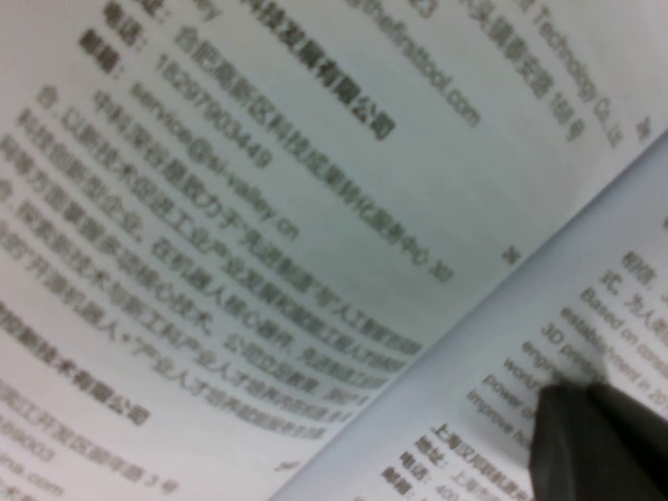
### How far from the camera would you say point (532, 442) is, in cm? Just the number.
11.9

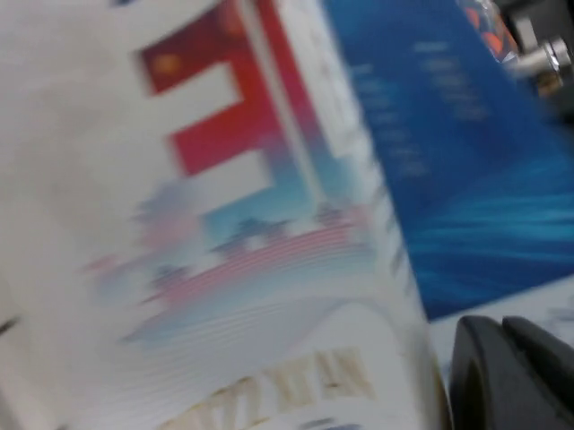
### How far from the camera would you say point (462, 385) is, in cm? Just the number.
10.7

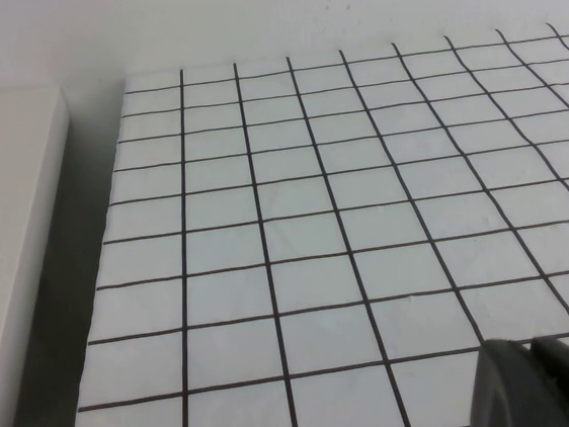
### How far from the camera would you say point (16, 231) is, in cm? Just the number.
42.4

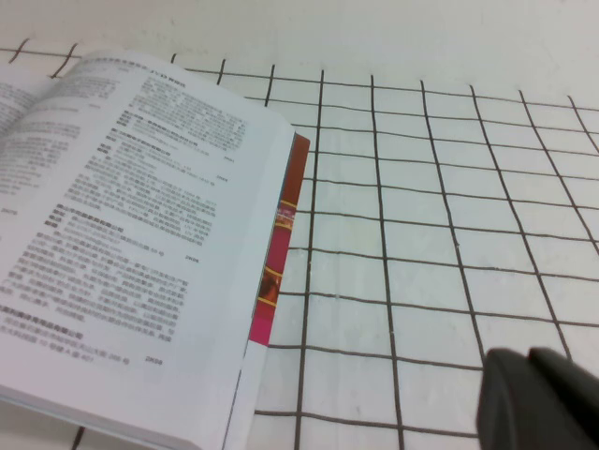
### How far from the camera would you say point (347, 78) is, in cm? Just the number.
57.0

